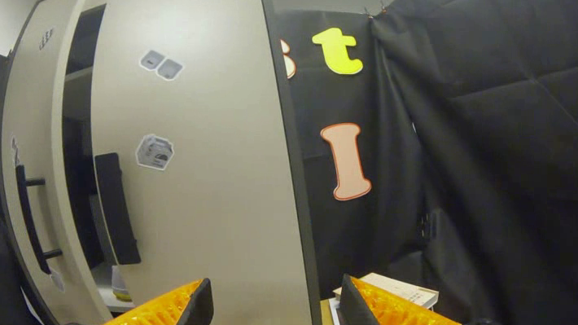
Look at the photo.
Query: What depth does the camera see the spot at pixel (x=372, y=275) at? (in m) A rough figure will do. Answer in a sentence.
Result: From the viewpoint of this photo, the spot at pixel (x=372, y=275) is 0.73 metres away.
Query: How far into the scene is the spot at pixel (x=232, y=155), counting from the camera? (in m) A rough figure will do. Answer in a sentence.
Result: Looking through the camera, the spot at pixel (x=232, y=155) is about 0.29 metres away.
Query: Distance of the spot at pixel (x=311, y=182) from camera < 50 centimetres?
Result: no
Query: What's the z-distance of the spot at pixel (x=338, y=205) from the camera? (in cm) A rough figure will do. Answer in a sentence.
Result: Looking through the camera, the spot at pixel (x=338, y=205) is about 90 centimetres away.
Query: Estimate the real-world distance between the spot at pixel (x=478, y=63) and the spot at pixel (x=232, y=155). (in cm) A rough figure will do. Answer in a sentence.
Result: The real-world distance between the spot at pixel (x=478, y=63) and the spot at pixel (x=232, y=155) is approximately 76 centimetres.
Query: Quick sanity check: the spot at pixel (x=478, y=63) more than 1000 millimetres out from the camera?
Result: no
